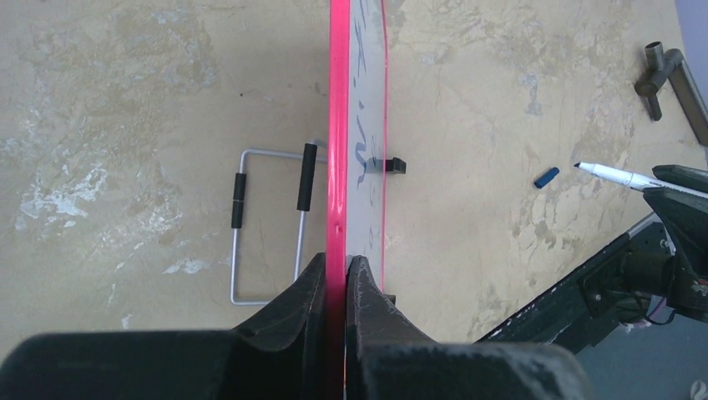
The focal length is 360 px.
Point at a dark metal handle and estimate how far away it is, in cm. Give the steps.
Pixel: (311, 147)
Opposite edges: (303, 210), (311, 143)
Apparent size = √((311 - 303)² + (210 - 143)²) = 67 px
True size ≈ 6.8 cm
Depth = focal length × true size / apparent size = 360 × 6.8 / 67 = 36.5 cm
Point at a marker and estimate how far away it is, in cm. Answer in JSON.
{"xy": [630, 179], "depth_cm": 22.2}
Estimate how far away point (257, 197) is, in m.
0.358
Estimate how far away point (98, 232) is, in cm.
31.0
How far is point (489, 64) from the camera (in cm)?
45.1
